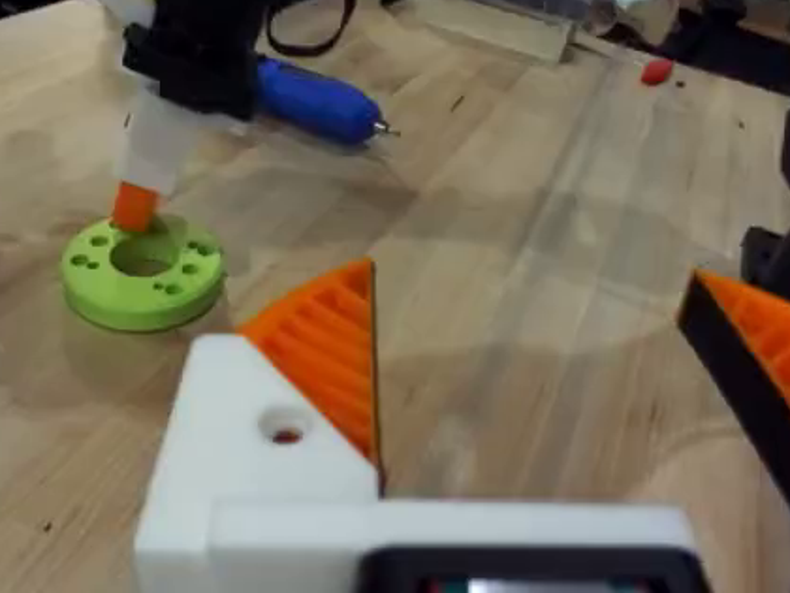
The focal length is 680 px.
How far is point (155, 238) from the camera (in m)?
0.412
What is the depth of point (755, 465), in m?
0.373
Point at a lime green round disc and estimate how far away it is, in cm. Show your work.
Location: (142, 279)
Edges: (63, 279), (223, 270)
Size in pixels = sqrt((223 - 63)^2 + (279 - 270)^2) = 160 px
Actual size: about 8.5 cm
Distance = focal length * actual size / size in pixels = 680 * 8.5 / 160 = 36.1 cm
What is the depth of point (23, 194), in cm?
45.4
